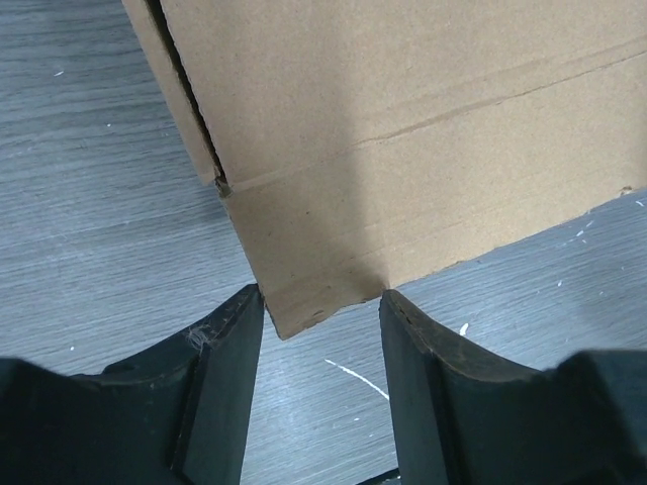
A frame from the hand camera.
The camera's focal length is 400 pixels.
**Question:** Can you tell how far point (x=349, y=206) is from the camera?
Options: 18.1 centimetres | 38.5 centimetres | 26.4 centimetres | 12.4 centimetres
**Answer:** 12.4 centimetres

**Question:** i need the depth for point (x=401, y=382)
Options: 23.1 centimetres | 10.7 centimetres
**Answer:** 10.7 centimetres

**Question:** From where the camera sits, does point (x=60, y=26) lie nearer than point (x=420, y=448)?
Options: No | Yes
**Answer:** No

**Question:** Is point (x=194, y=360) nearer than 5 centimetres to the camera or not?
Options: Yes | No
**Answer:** No

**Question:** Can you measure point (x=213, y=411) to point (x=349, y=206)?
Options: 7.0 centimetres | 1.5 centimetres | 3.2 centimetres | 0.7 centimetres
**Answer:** 7.0 centimetres

